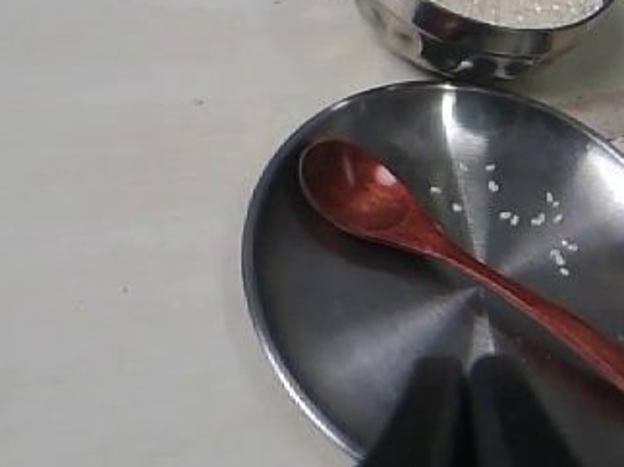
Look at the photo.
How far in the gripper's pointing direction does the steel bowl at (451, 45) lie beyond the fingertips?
Approximately 12.3 in
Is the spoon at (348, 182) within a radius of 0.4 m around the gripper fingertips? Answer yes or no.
Yes
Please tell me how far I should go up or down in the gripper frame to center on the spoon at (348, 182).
2.8 in down
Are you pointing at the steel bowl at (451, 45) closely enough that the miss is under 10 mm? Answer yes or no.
No
